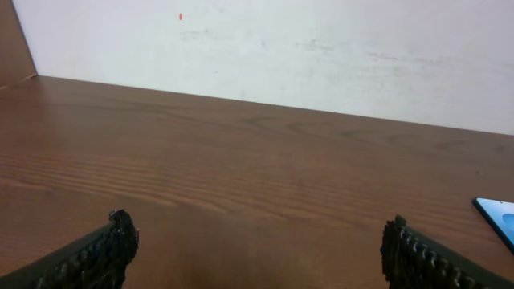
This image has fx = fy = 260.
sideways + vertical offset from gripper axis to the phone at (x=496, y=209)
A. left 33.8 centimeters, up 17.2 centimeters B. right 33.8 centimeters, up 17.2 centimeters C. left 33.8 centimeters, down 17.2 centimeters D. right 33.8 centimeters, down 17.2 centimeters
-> D. right 33.8 centimeters, down 17.2 centimeters
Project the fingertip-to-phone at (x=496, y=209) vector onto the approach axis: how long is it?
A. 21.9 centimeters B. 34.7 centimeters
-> A. 21.9 centimeters
